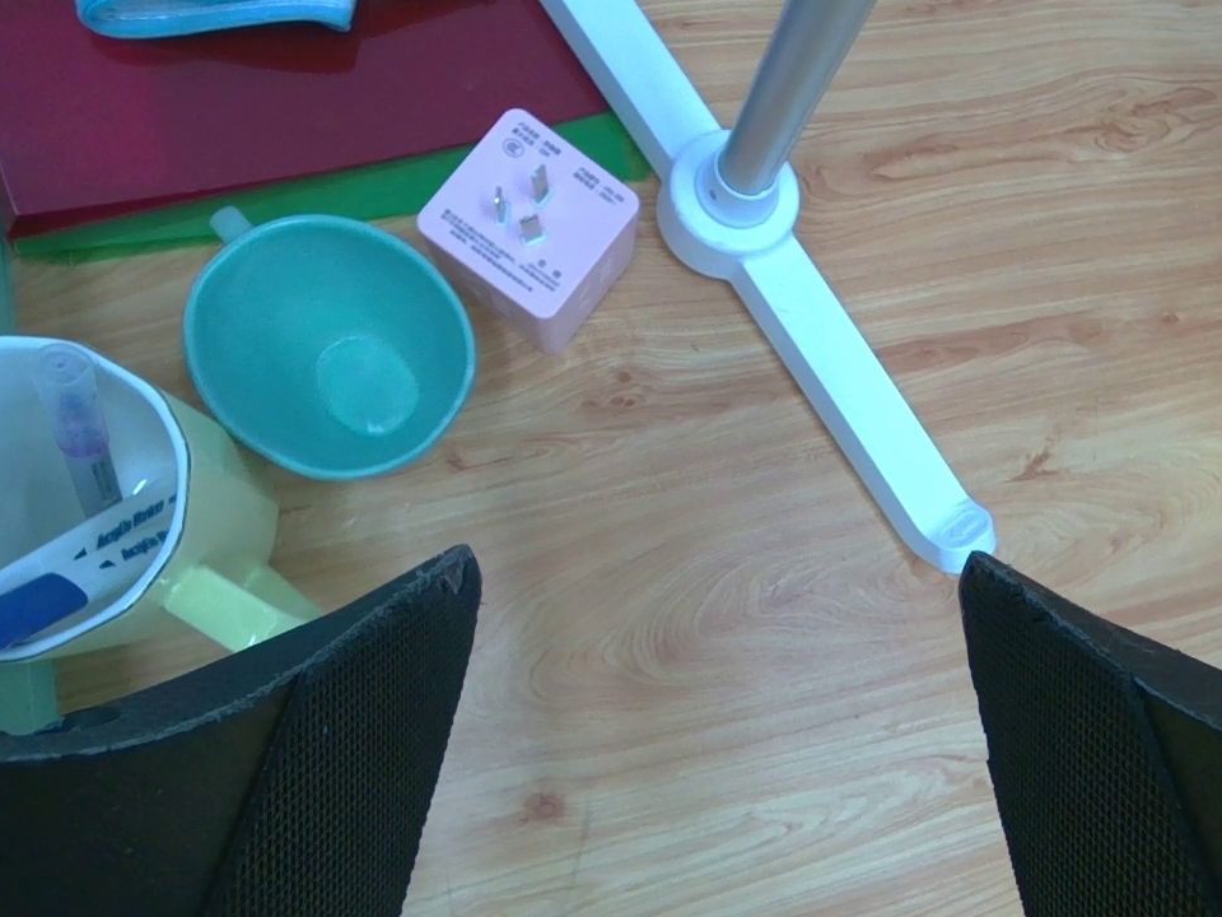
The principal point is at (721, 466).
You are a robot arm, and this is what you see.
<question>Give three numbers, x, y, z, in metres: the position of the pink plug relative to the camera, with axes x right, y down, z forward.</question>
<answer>(-0.067, -0.083, 0.285)</answer>
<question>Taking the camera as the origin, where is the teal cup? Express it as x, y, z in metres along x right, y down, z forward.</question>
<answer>(-0.155, -0.054, 0.324)</answer>
